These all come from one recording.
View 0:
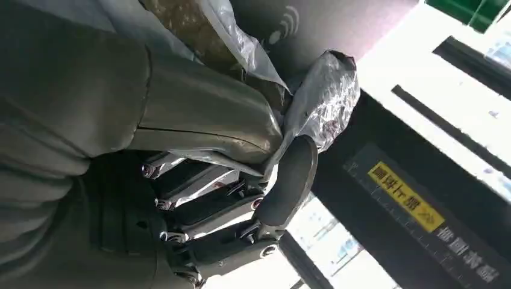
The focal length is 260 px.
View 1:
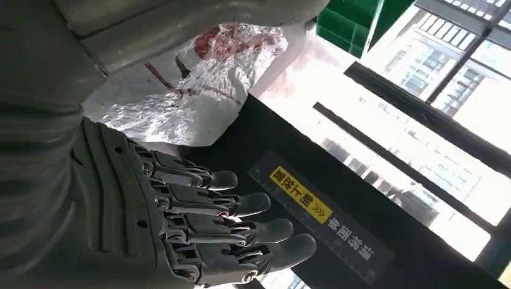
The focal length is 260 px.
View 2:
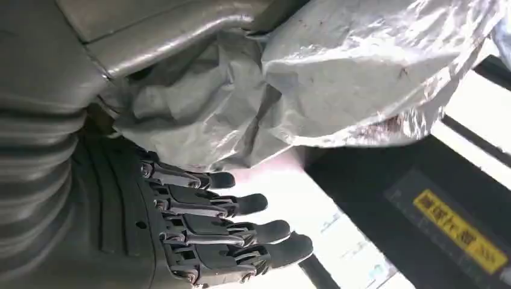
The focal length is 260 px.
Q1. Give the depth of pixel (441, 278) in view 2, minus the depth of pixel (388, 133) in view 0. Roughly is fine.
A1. -0.06 m

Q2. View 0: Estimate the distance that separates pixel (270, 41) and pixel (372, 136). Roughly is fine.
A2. 0.20 m

